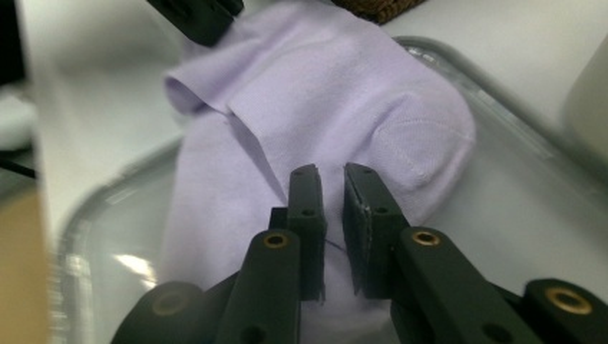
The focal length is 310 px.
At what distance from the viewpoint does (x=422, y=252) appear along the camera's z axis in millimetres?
61

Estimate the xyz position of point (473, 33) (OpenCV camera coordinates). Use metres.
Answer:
(0.085, -0.069, 0.154)

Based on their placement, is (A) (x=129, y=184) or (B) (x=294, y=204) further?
(A) (x=129, y=184)

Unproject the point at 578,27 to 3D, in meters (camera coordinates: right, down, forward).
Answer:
(0.128, -0.067, 0.144)

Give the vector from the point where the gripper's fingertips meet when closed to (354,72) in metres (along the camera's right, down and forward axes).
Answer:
(0.011, -0.045, 0.007)

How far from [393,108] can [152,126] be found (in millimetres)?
128

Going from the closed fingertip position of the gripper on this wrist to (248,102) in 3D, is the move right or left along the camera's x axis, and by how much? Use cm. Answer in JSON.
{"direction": "left", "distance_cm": 3.1}

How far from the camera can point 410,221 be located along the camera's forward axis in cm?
9.3

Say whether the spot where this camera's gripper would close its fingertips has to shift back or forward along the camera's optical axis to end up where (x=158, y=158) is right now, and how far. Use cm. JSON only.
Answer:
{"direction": "forward", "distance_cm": 4.0}

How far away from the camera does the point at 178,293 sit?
0.057 meters

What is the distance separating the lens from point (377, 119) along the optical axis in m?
0.105

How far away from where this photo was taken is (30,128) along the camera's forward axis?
3.969 ft

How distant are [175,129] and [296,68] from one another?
0.078 metres

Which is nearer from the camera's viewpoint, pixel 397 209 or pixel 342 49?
pixel 397 209

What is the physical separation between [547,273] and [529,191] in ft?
0.095

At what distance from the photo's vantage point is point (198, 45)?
164 mm

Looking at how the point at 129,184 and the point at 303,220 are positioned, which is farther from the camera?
the point at 129,184

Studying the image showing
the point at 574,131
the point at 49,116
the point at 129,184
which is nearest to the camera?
the point at 574,131

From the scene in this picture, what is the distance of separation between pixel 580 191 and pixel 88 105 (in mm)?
246

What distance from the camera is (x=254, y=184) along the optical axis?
111 mm

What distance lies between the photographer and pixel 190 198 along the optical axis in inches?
4.47

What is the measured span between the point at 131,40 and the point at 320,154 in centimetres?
18.2

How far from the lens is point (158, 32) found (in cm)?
20.9

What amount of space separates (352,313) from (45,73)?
0.256 meters

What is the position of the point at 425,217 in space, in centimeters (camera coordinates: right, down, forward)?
(3.7, 1.4, 9.4)

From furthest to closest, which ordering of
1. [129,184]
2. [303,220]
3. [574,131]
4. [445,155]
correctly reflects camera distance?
1. [129,184]
2. [574,131]
3. [445,155]
4. [303,220]

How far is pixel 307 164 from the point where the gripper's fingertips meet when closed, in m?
0.013
